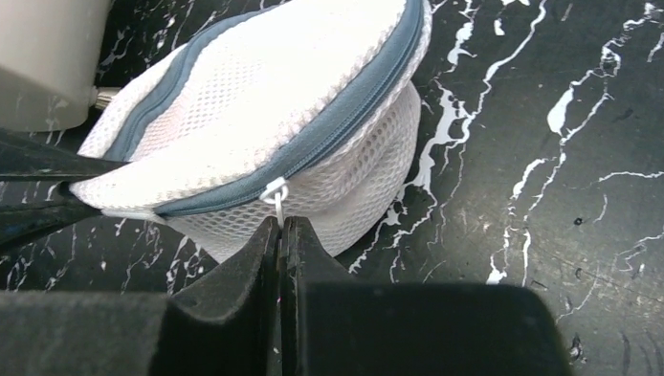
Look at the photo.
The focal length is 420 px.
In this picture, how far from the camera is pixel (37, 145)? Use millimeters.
137
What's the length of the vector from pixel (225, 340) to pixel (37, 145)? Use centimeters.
13.3
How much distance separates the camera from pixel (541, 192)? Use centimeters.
22.8
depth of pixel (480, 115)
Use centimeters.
24.7
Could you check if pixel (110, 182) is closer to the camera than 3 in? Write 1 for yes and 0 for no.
0
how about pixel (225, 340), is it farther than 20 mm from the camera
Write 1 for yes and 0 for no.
1
